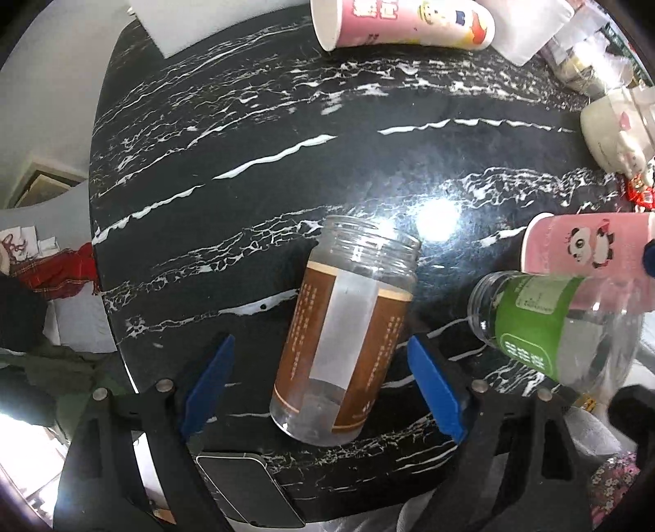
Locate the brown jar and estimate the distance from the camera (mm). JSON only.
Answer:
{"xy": [346, 332], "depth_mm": 111}

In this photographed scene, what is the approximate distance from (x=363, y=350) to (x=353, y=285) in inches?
1.22

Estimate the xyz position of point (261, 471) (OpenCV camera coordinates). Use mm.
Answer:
(-57, 194, 168)

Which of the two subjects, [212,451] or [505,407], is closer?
[505,407]

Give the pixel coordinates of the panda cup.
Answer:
[586, 246]

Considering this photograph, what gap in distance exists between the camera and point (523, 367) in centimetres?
17.1

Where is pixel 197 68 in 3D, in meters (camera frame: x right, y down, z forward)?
(-0.124, -0.192, 0.170)

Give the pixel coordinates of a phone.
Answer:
(249, 491)

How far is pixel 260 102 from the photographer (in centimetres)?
17.1

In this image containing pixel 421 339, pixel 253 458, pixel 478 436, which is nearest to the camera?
pixel 478 436

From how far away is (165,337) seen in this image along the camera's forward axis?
173 mm

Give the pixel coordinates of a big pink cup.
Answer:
(403, 20)

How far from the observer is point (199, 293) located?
17.3 centimetres

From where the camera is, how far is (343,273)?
113 mm

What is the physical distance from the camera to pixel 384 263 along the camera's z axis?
11.5 centimetres

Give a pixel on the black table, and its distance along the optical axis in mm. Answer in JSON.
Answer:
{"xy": [287, 122], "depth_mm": 171}

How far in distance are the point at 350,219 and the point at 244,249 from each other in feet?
0.283

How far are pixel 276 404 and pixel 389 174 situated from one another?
169 mm

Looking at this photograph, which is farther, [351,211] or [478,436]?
[351,211]

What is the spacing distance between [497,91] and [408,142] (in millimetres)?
144

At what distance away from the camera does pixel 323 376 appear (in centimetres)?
11.2

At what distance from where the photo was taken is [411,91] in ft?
0.557
